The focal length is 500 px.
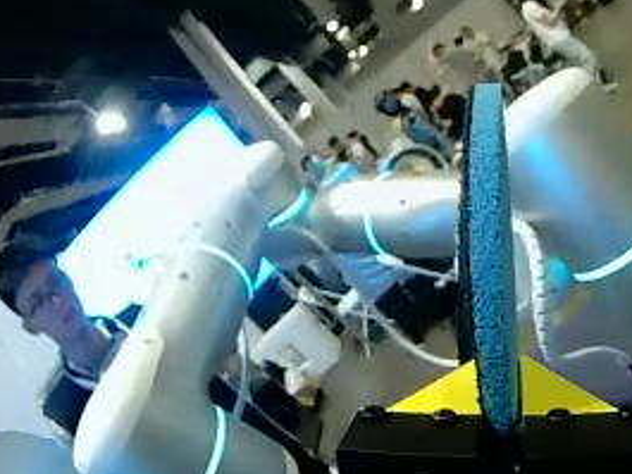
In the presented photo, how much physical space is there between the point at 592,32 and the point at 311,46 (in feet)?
13.288

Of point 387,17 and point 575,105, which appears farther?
point 387,17

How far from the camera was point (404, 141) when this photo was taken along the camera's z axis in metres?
3.474

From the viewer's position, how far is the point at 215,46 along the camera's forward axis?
647.2cm

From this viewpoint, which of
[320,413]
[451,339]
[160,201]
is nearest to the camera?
[160,201]

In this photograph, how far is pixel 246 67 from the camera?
7070 millimetres

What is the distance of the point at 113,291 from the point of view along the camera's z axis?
1.825 m

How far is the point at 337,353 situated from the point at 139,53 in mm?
4619

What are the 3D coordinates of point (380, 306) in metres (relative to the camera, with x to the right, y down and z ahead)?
(0.461, 0.509, 3.688)

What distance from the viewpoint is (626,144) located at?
0.832ft

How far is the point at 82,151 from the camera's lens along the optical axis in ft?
21.845

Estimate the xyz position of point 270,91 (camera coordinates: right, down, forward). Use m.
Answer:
(-0.737, -2.055, 7.156)

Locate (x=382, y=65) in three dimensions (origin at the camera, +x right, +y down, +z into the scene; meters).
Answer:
(0.856, -2.375, 6.686)

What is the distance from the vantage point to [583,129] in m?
0.253

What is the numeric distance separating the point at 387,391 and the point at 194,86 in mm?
5231

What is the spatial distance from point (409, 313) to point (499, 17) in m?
4.873

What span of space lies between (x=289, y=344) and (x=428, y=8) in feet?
16.803

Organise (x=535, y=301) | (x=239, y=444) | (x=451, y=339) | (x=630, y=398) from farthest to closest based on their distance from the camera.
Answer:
(x=451, y=339)
(x=630, y=398)
(x=239, y=444)
(x=535, y=301)

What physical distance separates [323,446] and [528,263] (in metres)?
3.657

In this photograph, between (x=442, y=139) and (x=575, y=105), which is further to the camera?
(x=442, y=139)

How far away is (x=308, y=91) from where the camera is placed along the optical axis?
6990mm

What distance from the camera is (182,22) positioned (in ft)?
20.781

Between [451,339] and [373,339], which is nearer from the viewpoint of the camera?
[451,339]
